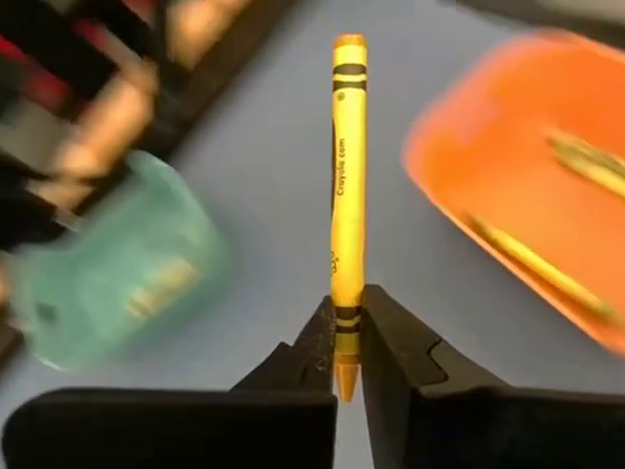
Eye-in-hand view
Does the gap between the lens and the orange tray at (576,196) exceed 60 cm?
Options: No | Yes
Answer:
No
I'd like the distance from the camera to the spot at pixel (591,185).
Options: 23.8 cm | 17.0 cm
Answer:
23.8 cm
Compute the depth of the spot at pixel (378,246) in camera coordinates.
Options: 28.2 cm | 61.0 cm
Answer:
28.2 cm
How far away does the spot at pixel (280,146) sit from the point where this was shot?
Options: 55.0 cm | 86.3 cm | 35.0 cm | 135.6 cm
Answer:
35.0 cm
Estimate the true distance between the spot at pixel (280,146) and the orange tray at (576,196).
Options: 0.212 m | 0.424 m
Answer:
0.212 m
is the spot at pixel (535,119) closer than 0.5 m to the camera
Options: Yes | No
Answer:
Yes
